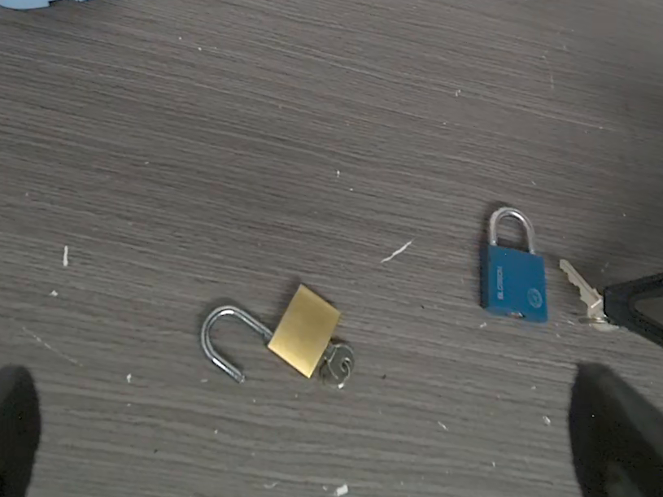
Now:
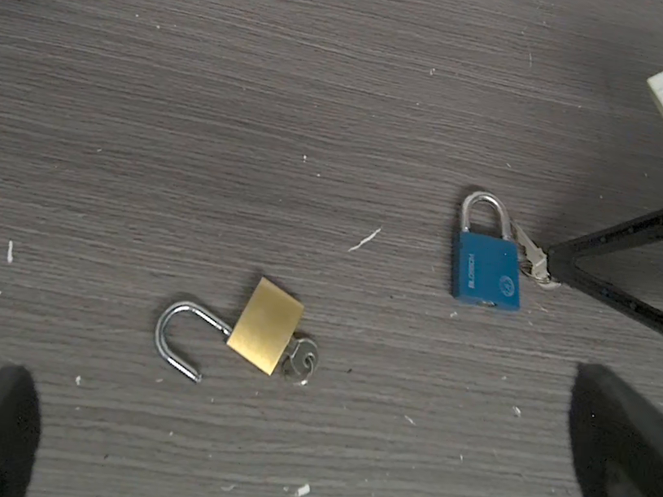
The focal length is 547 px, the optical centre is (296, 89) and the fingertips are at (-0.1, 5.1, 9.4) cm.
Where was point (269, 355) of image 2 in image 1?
[308, 359]
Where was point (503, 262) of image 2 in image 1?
[530, 275]
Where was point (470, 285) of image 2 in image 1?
[499, 297]
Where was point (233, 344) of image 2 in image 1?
[273, 348]
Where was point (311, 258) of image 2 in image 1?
[346, 268]
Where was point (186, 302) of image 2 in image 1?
[229, 307]
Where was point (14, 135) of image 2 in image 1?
[68, 147]
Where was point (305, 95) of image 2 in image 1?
[337, 114]
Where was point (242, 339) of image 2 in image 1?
[281, 343]
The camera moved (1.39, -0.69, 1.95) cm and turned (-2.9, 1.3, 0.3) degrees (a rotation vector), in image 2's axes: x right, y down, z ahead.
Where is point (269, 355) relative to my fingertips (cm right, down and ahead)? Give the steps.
Same point in image 1: (308, 359)
Lens distortion: small
Corrected for the turn = (308, 359) rotated by (2.9, -1.3, -0.3) degrees = (297, 325)
Shift in y = 325 − 355 = -30 px
Pixels from centre = 325 − 89 = 236 px
Depth = (focal length × move down − pixels from centre × move ahead) / shift = (547 × (-0.69) − 236 × 1.95) / (-30) = (-377.43 − 460.2) / (-30) = -837.63 / (-30) = 27.9 cm
Right of the camera ≈ -1.4 cm
Down from the camera ≈ 12.7 cm
Offset = (right, down, depth) − fingertips = (-1.4, 12.7, 27.9) − (-0.1, 5.1, 9.4) = (-1.3, 7.6, 18.5) cm
Between the fingers? no
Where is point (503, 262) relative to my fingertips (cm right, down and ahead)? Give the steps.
Same point in image 1: (530, 275)
Lens distortion: small, but non-square pixels can throw off triangulation
Estimated depth ≈ 31.2 cm
Right of the camera ≈ 11.7 cm
Down from the camera ≈ 9.2 cm
Offset = (right, down, depth) − fingertips = (11.7, 9.2, 31.2) − (-0.1, 5.1, 9.4) = (11.8, 4.1, 21.8) cm
Between the fingers? no
